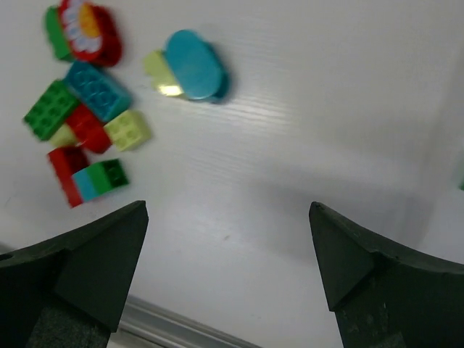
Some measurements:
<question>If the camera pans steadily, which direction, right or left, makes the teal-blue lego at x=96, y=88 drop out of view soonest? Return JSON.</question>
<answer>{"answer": "right"}</answer>
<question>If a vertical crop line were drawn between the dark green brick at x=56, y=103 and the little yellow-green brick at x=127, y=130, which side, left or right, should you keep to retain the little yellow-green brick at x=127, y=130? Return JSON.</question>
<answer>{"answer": "right"}</answer>
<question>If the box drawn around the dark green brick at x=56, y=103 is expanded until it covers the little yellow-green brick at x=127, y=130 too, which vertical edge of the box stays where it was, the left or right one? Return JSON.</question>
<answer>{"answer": "left"}</answer>
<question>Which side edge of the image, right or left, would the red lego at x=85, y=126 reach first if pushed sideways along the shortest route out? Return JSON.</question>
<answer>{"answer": "left"}</answer>
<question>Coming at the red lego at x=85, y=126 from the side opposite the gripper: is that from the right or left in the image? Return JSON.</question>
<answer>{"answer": "left"}</answer>
